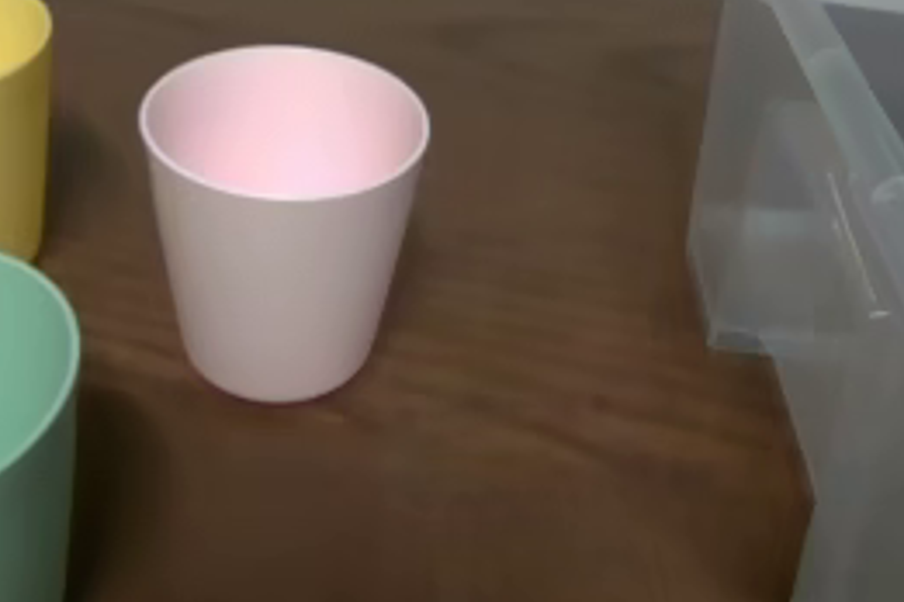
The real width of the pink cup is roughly 0.07 m.
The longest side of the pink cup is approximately 0.10 m.
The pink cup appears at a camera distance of 0.34 m.
